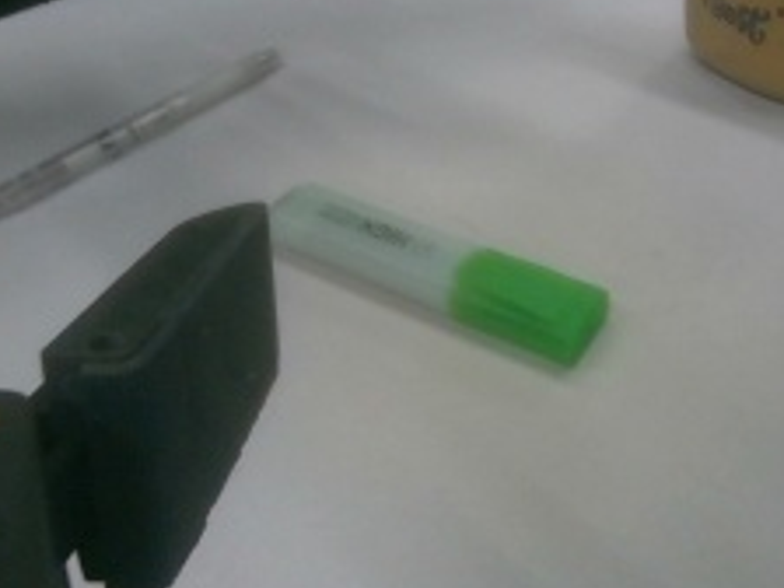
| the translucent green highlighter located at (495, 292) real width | 2 centimetres |
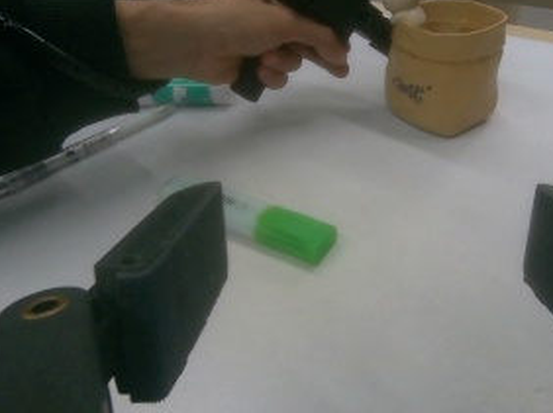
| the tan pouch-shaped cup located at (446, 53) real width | 7 centimetres |
